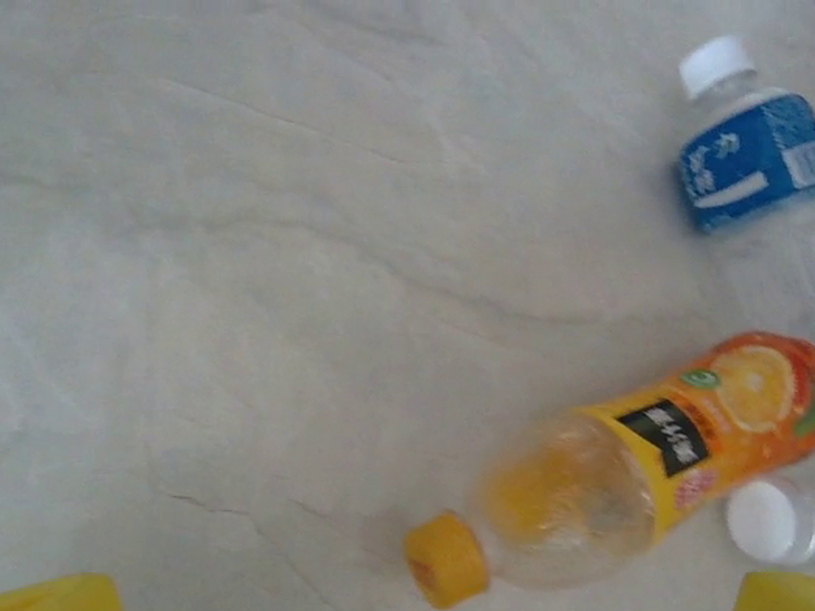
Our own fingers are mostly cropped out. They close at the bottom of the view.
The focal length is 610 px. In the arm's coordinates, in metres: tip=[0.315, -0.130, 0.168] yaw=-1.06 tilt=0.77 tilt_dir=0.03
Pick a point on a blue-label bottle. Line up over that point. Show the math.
Blue-label bottle: at (756, 151)
Spot straight below the gripper: (258, 547)
Offset right in the picture ≈ 0.208 m
Offset up in the picture ≈ 0.176 m
Picture right, in the arm's axes = (cos(yaw), sin(yaw)) = (cos(-1.06), sin(-1.06)) = (0.489, -0.872)
Picture up, in the arm's axes = (-sin(yaw), cos(yaw)) = (0.872, 0.489)
Move = offset right × picture right + offset up × picture up = 0.208 × (0.489, -0.872) + 0.176 × (0.872, 0.489) = (0.255, -0.095) m
New position = tip + move = (0.315, -0.130) + (0.255, -0.095) = (0.570, -0.225) m
Length of the move = √(0.255² + (-0.095)²) = 0.272 m
Lined up before the move (within 0.02 m)? 0.272 ≥ 0.02, so no
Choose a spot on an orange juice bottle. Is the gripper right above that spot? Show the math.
Orange juice bottle: at (636, 471)
Spot straight below the gripper: (258, 547)
Offset right in the picture ≈ 0.121 m
Offset up in the picture ≈ 0.026 m
Picture right, in the arm's axes = (cos(yaw), sin(yaw)) = (cos(-1.06), sin(-1.06)) = (0.489, -0.872)
Picture up, in the arm's axes = (-sin(yaw), cos(yaw)) = (0.872, 0.489)
Move = offset right × picture right + offset up × picture up = 0.121 × (0.489, -0.872) + 0.026 × (0.872, 0.489) = (0.082, -0.093) m
New position = tip + move = (0.315, -0.130) + (0.082, -0.093) = (0.397, -0.223) m
Length of the move = √(0.082² + (-0.093)²) = 0.124 m
Lined up (within 0.02 m)? 0.124 ≥ 0.02, so no
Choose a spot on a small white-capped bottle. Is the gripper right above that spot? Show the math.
Small white-capped bottle: at (800, 527)
Spot straight below the gripper: (258, 547)
Offset right in the picture ≈ 0.223 m
Offset up in the picture ≈ 0.003 m
Picture right, in the arm's axes = (cos(yaw), sin(yaw)) = (cos(-1.06), sin(-1.06)) = (0.489, -0.872)
Picture up, in the arm's axes = (-sin(yaw), cos(yaw)) = (0.872, 0.489)
Move = offset right × picture right + offset up × picture up = 0.223 × (0.489, -0.872) + 0.003 × (0.872, 0.489) = (0.112, -0.193) m
New position = tip + move = (0.315, -0.130) + (0.112, -0.193) = (0.427, -0.323) m
Length of the move = √(0.112² + (-0.193)²) = 0.223 m
Lined up (within 0.02 m)? 0.223 ≥ 0.02, so no
